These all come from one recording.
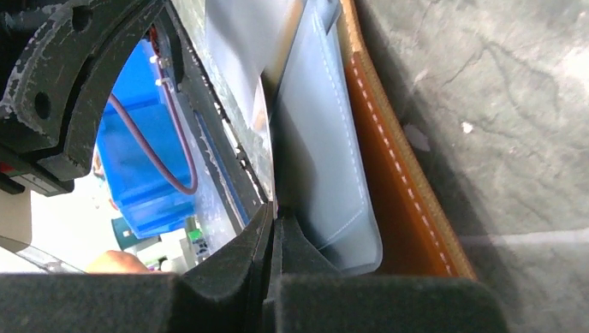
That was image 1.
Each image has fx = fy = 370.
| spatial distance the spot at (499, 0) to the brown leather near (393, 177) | 4.3 cm |
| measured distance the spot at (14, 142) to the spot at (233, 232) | 27.4 cm |
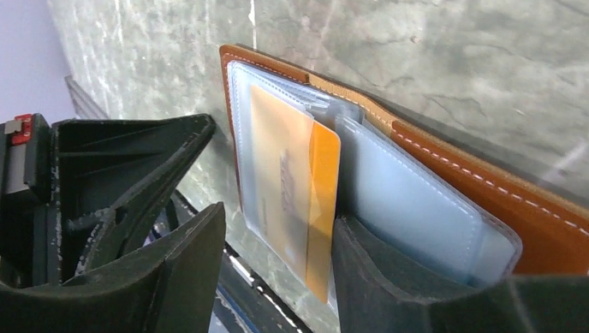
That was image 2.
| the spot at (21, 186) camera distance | 15.0 cm |
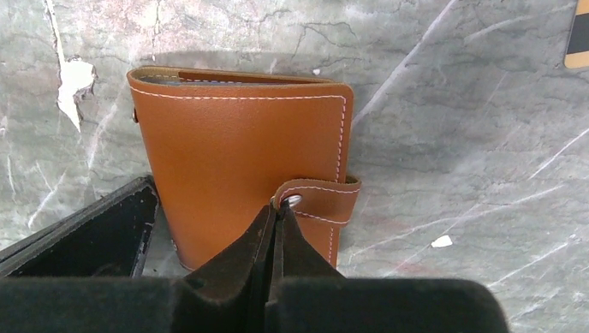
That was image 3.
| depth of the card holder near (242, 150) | 13.6 cm |
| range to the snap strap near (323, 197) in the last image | 14.8 cm |
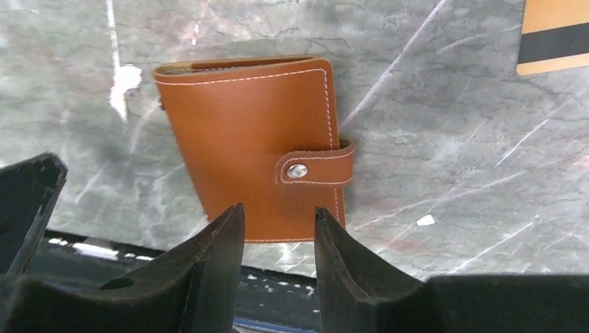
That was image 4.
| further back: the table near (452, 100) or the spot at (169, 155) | The spot at (169, 155) |
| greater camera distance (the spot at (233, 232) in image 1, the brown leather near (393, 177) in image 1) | The spot at (233, 232) in image 1 |
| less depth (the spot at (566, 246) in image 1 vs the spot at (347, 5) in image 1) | The spot at (566, 246) in image 1 |
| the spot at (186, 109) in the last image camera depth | 16.3 cm |
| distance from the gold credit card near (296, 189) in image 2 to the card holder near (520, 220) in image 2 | 7.8 cm |
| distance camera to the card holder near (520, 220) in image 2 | 8.8 cm |
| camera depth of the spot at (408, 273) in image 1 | 9.7 cm |
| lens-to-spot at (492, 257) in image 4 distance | 23.1 cm |
